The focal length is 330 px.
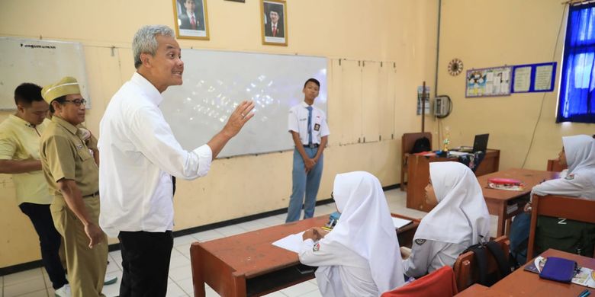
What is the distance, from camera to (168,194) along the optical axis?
1.37m

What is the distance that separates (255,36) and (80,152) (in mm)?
2572

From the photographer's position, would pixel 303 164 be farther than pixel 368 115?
No

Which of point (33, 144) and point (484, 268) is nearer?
point (484, 268)

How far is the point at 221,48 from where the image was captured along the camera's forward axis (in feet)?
12.3

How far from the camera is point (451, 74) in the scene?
5742 mm

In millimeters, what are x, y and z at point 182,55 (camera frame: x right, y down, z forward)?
(-1208, -983, 3477)

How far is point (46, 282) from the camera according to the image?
276cm

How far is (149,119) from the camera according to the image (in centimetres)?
120

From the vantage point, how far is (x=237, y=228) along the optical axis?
3.94 m

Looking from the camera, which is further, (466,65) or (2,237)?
(466,65)

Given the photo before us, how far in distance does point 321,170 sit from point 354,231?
2418 mm

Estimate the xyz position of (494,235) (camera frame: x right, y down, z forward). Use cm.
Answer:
(207, 92, 346)

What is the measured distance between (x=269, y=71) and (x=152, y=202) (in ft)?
9.92

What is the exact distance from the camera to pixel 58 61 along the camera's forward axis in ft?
9.62

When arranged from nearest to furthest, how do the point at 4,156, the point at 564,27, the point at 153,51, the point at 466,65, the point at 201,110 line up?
the point at 153,51, the point at 4,156, the point at 201,110, the point at 564,27, the point at 466,65

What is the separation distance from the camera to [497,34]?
5.10 meters

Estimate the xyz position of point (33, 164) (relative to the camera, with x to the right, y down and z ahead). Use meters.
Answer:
(-1.86, 0.12, 2.33)

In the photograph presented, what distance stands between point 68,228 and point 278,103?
271cm

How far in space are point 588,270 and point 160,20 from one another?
3736 mm

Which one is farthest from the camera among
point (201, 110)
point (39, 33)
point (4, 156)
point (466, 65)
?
point (466, 65)

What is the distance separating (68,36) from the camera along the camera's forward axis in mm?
2973

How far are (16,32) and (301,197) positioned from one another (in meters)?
2.95
